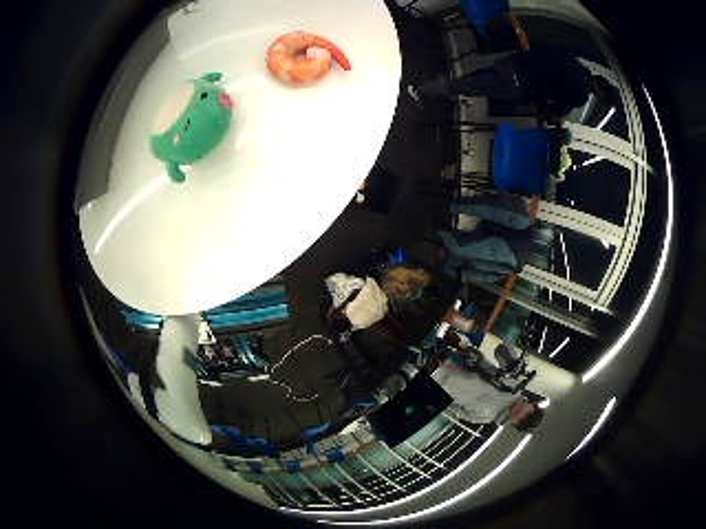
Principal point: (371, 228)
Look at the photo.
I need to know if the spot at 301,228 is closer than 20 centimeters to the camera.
No

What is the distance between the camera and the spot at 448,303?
About 77.8 centimeters

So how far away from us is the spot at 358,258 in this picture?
About 130.5 centimeters

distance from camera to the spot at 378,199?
About 113.7 centimeters

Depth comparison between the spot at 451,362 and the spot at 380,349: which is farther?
The spot at 380,349

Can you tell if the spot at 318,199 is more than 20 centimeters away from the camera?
Yes

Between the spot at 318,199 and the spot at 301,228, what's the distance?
About 6.7 centimeters

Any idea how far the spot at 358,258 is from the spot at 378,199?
About 51.1 centimeters

